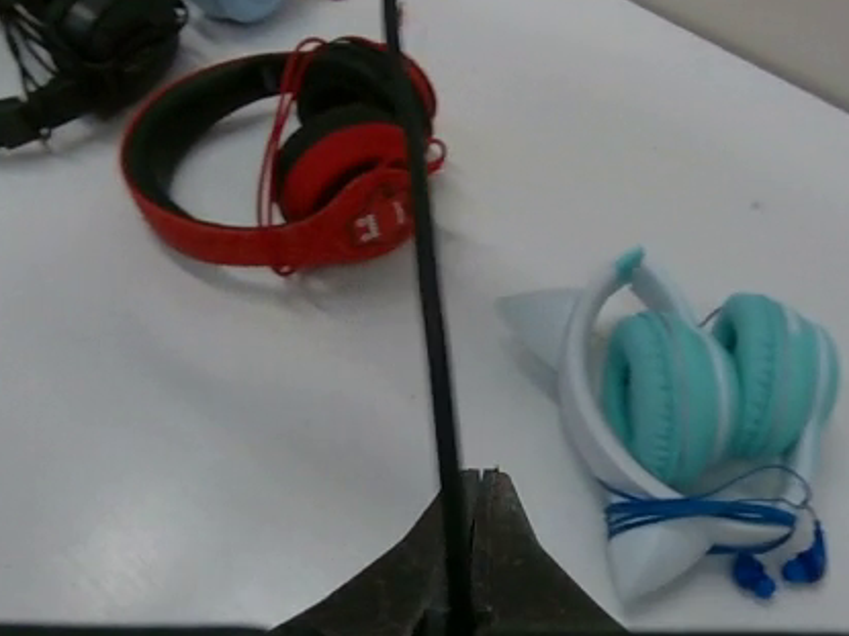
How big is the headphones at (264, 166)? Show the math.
Physical size: about 15.4 cm
Endpoints: (134, 195), (404, 136)
Size in the image = sqrt((404 - 134)^2 + (195 - 136)^2) = 276 px
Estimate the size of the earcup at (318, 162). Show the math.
Physical size: about 7.1 cm
Endpoints: (276, 186), (393, 122)
Size in the image = sqrt((393 - 276)^2 + (186 - 122)^2) = 133 px
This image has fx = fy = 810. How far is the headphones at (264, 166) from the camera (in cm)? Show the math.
Depth = focal length * physical size / size in the image = 810 * 15.4 / 276 = 45.2 cm
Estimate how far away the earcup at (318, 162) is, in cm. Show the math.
Depth = focal length * physical size / size in the image = 810 * 7.1 / 133 = 43.2 cm
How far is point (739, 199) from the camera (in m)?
0.55
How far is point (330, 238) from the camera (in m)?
0.43
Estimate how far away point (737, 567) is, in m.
0.39
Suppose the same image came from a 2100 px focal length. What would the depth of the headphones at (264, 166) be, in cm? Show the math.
Depth = focal length * physical size / size in the image = 2100 * 15.4 / 276 = 117.2 cm
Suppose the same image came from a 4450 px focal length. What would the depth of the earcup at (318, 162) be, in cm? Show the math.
Depth = focal length * physical size / size in the image = 4450 * 7.1 / 133 = 237.6 cm
